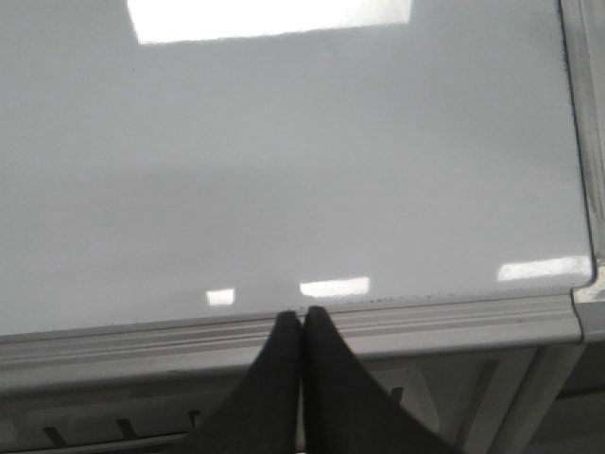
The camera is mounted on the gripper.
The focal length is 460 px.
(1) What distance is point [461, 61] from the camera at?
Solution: 7.8 inches.
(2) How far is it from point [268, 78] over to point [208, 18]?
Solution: 1.3 inches.
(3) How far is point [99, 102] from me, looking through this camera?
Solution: 7.1 inches.
